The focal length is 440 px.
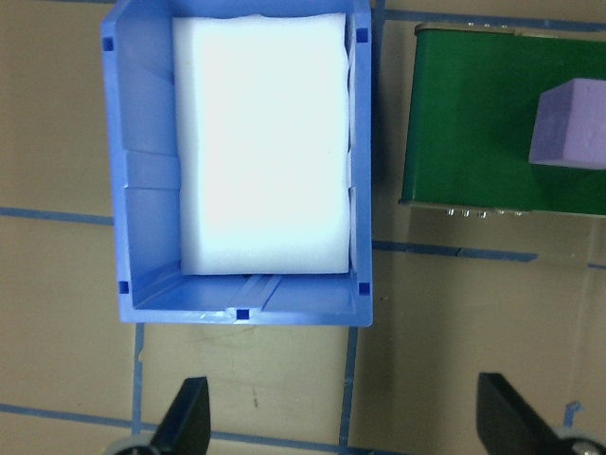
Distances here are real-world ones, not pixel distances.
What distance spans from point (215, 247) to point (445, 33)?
0.955 feet

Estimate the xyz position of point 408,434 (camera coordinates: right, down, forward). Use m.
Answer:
(0.113, 0.229, 0.486)

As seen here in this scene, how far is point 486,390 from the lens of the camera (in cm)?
13.4

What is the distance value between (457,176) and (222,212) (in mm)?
227

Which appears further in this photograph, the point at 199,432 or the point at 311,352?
the point at 311,352

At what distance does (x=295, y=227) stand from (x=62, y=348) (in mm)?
318

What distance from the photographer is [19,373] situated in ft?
1.706

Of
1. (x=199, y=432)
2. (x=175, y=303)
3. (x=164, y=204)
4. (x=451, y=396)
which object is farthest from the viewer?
(x=451, y=396)

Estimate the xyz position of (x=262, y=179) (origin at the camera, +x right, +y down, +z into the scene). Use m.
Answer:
(-0.044, -0.048, 0.437)

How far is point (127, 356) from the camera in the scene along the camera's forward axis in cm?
50.6

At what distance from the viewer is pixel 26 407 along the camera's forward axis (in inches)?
20.62

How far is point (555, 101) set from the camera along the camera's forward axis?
0.352 meters

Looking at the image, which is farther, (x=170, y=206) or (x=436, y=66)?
(x=170, y=206)

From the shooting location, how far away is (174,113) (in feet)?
1.430

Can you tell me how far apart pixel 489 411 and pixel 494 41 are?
0.339 metres

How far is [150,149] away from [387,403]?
1.186 ft

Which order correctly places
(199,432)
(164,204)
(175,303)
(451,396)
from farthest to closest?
(451,396) → (164,204) → (175,303) → (199,432)

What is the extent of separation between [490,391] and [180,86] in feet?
1.313

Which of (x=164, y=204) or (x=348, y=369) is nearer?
(x=164, y=204)

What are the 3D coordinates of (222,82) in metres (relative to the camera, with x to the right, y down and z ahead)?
(-0.083, -0.143, 0.431)

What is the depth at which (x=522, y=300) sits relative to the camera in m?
0.461

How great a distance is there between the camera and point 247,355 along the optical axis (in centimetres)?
49.3

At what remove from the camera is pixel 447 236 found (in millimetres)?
461
